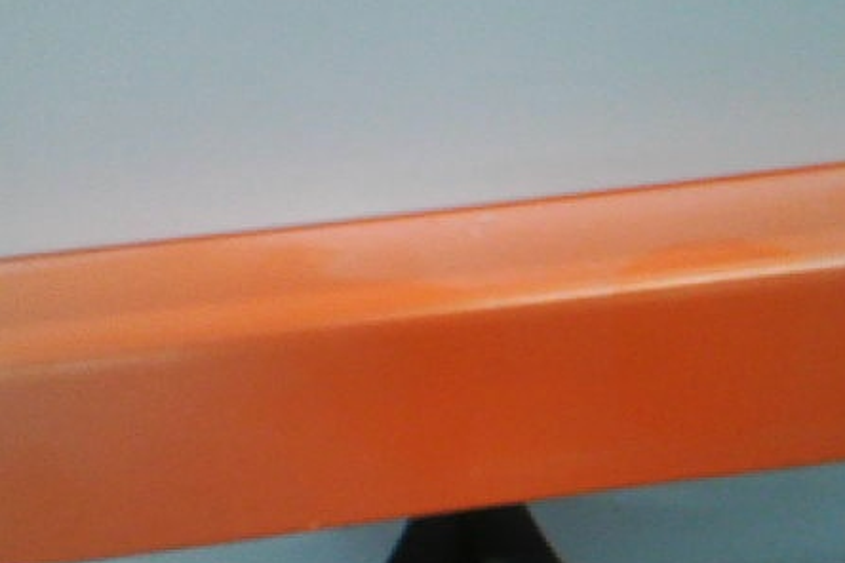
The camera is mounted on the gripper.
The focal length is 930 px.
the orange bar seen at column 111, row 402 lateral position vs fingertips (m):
0.030 to the left
